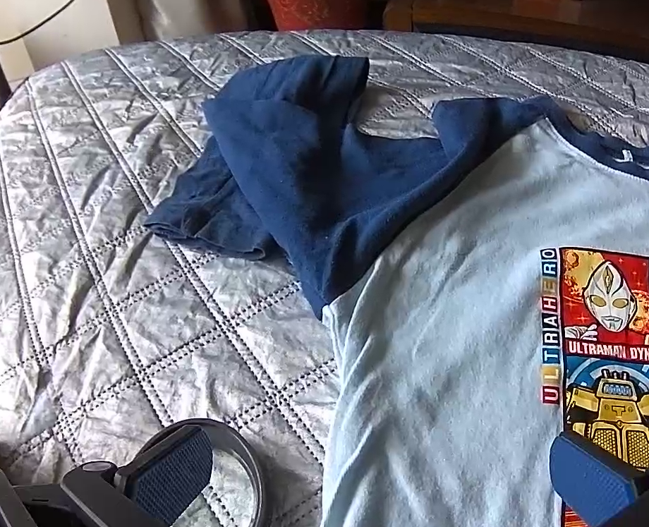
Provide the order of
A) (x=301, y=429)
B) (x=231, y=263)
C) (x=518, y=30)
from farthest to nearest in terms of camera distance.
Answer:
(x=518, y=30) > (x=231, y=263) > (x=301, y=429)

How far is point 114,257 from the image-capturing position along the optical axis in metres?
0.311

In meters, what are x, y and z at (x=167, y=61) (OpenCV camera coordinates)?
(-0.157, -0.199, 0.478)

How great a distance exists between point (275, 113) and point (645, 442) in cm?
30.4

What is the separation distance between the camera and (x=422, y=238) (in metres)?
0.282

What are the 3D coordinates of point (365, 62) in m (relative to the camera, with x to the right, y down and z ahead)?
(0.028, -0.150, 0.371)

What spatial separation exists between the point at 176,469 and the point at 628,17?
1.054 metres

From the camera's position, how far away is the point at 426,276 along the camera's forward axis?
0.270m

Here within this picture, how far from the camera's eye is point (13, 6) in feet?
2.909

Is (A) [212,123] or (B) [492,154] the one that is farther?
(A) [212,123]

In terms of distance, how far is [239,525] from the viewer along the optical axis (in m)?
0.198

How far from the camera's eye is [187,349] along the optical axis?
260 mm

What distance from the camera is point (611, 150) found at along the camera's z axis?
1.077 ft

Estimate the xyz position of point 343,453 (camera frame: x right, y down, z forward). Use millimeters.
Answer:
(7, 78, 208)

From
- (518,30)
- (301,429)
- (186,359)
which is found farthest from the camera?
(518,30)

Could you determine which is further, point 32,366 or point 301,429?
point 32,366

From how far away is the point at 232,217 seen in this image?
31.3cm

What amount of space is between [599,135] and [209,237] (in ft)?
0.916

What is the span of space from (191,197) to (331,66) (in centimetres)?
14.0

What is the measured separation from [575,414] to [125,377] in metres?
0.218

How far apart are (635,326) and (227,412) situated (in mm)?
206

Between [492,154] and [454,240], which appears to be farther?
[492,154]

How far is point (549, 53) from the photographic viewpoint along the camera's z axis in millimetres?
428
